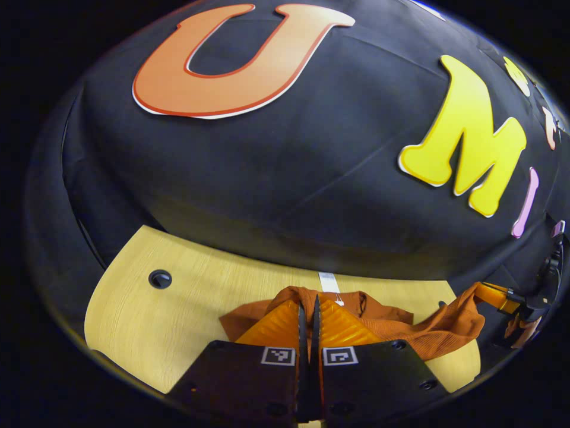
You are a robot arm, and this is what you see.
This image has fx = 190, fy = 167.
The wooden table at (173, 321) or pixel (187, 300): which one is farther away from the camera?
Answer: pixel (187, 300)
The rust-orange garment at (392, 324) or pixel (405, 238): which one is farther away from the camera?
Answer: pixel (405, 238)
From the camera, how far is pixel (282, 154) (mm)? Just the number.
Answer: 230
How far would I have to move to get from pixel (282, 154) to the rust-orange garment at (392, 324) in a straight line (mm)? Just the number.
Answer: 344
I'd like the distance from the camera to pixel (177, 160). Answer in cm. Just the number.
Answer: 24.0
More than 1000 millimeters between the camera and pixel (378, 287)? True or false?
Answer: False
